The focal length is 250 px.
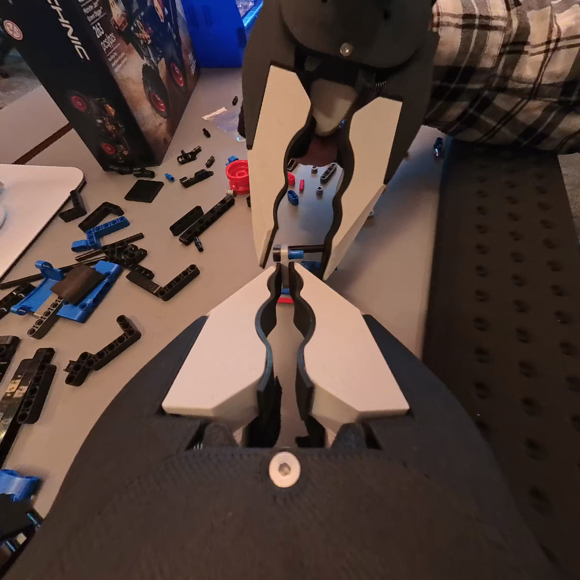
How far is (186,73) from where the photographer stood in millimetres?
384

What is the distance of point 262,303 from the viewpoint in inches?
3.97

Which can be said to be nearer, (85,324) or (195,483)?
(195,483)

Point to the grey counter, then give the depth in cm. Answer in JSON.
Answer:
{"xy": [393, 253], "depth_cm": 22.4}

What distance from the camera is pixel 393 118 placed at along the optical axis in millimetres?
137

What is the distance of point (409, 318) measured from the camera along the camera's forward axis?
192 millimetres

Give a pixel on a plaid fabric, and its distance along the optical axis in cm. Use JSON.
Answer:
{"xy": [508, 56], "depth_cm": 19.7}

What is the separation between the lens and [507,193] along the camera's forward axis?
225 millimetres

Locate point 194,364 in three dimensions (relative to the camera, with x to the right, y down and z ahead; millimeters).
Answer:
(-29, 22, 75)

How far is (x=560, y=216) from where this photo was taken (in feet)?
0.684

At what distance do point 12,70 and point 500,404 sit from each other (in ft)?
13.927

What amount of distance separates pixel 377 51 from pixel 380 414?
0.532 ft

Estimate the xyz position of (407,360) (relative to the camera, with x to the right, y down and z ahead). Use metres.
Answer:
(0.036, 0.022, 0.077)

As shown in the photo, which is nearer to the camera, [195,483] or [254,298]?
[195,483]

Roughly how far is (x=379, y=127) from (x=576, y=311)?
172 mm

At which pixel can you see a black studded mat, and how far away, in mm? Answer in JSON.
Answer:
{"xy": [508, 318], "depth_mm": 166}

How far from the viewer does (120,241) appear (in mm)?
243

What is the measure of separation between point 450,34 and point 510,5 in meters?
0.050

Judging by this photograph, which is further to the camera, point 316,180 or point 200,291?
point 316,180

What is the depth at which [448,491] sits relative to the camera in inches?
1.81

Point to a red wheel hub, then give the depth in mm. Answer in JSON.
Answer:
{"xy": [237, 176], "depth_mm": 269}
